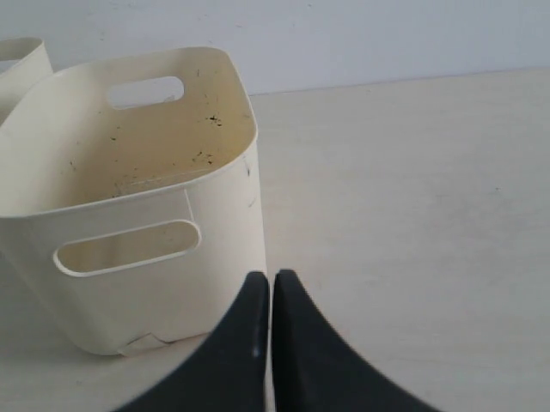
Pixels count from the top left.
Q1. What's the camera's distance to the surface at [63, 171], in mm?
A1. Estimated at 406 mm.

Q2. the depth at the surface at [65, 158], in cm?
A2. That's 41.1 cm.

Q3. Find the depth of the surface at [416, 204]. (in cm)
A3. It's roughly 41.3 cm from the lens.

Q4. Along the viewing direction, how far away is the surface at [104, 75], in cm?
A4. I'd estimate 41.0 cm.

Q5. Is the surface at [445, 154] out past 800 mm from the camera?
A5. Nope

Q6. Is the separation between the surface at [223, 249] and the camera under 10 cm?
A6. Nope

